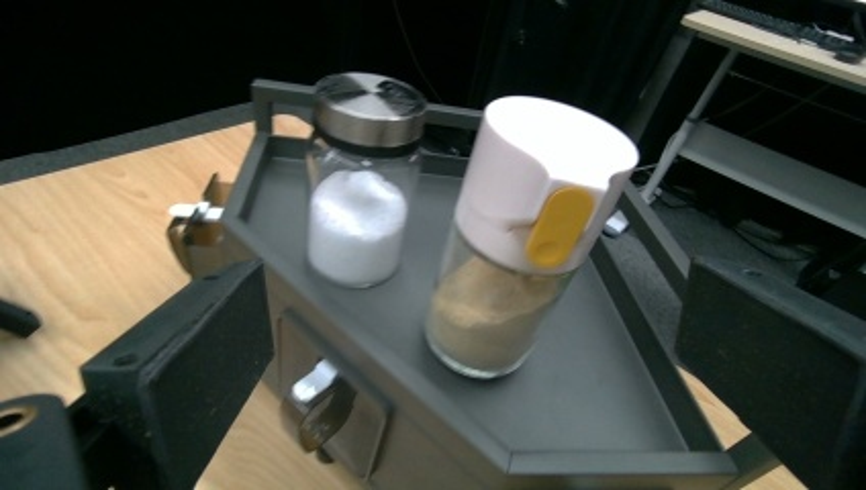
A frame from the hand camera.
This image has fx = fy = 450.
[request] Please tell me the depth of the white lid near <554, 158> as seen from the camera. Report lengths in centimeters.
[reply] 14.5 cm
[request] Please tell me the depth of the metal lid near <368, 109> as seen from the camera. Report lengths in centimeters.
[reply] 19.8 cm
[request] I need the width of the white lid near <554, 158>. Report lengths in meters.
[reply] 0.052 m
